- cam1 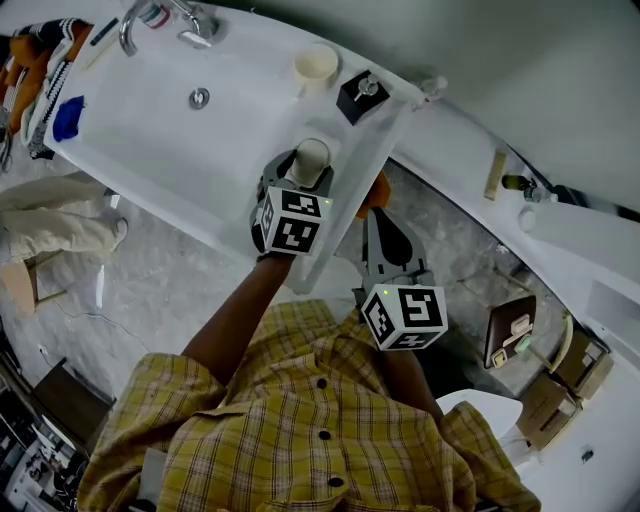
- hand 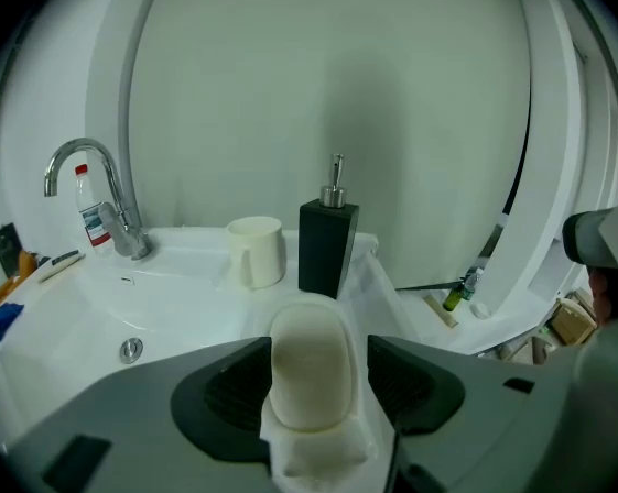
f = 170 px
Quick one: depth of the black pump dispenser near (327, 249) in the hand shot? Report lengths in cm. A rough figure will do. 21
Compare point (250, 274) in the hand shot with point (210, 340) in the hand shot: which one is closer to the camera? point (210, 340) in the hand shot
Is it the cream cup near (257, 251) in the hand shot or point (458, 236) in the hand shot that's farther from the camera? point (458, 236) in the hand shot
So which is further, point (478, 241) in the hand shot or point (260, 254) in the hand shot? point (478, 241) in the hand shot
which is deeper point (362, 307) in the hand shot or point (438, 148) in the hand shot point (438, 148) in the hand shot
